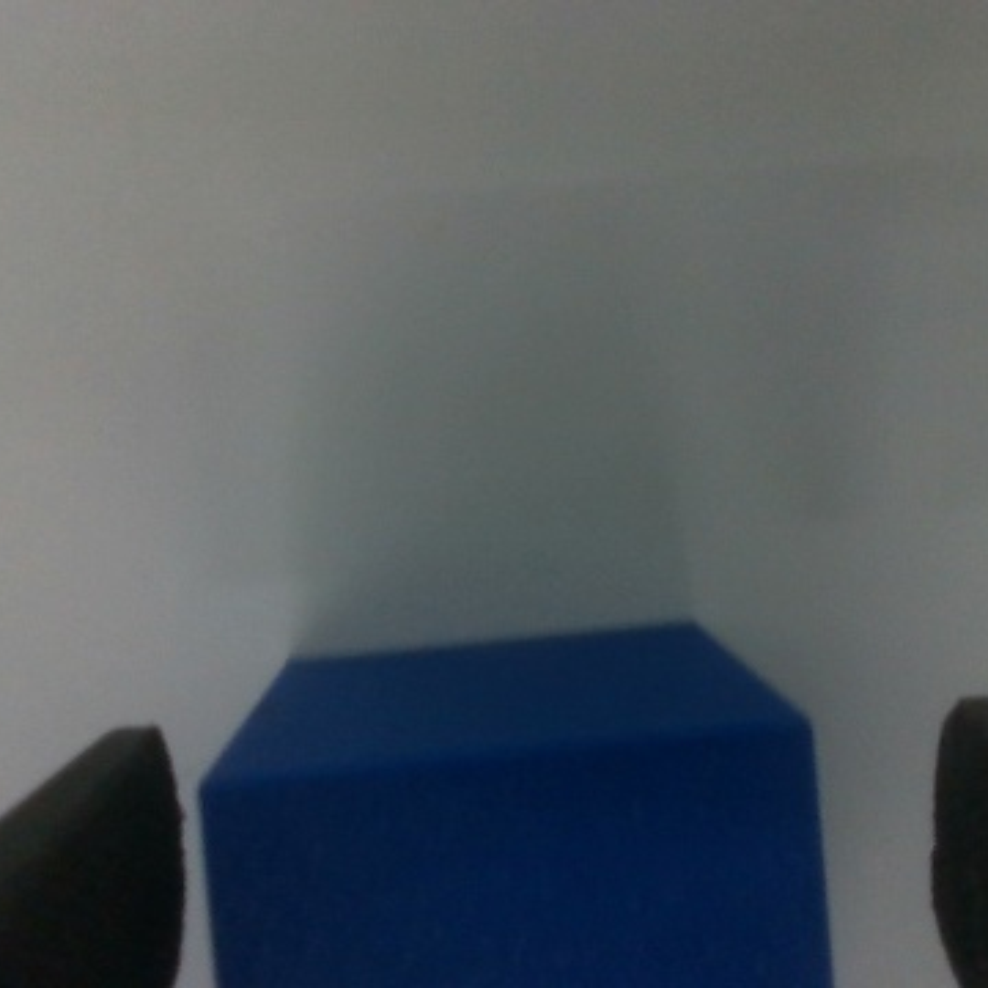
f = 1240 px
the blue cube at 517,810 L-R distance from jaws (inches)	0.2 left
distance camera to the blue cube at 517,810 (inches)	4.1
